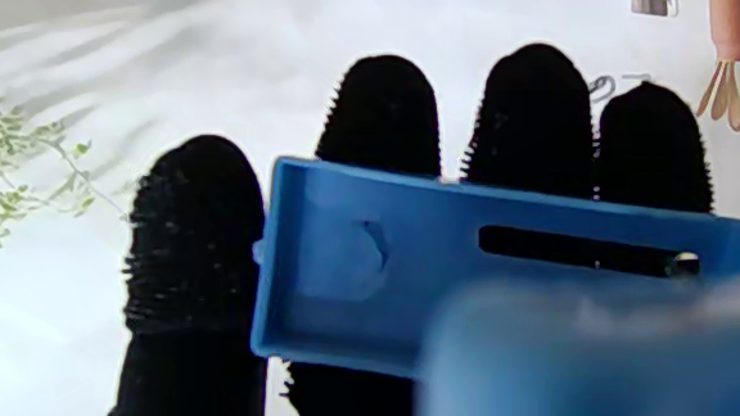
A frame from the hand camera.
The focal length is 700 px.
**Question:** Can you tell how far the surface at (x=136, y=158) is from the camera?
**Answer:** 23.2 inches from the camera.

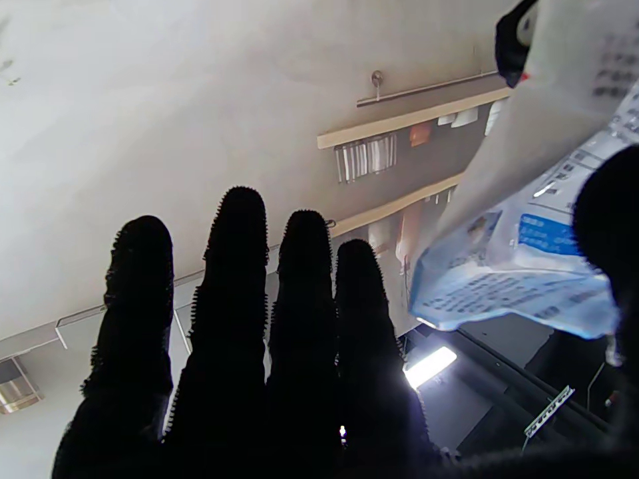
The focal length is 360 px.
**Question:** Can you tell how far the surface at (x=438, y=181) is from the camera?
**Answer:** 37.4 inches from the camera.

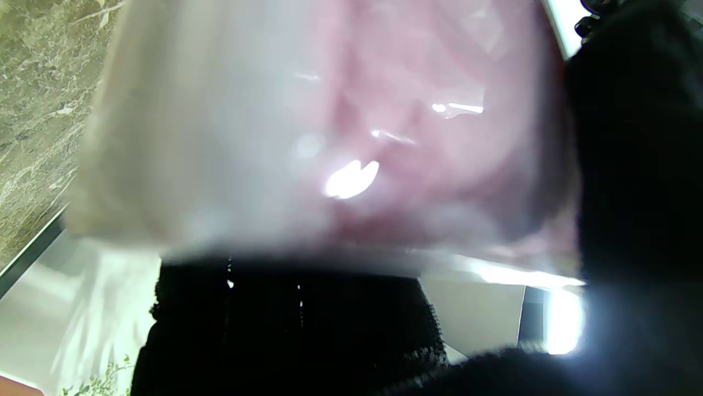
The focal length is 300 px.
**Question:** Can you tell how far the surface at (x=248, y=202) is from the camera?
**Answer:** 3.8 inches from the camera.

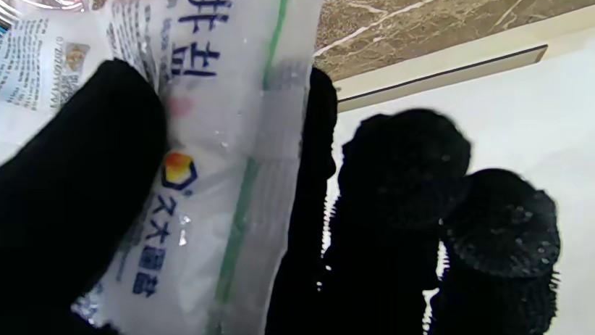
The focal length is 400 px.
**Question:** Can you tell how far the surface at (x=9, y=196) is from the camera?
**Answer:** 2.2 inches from the camera.

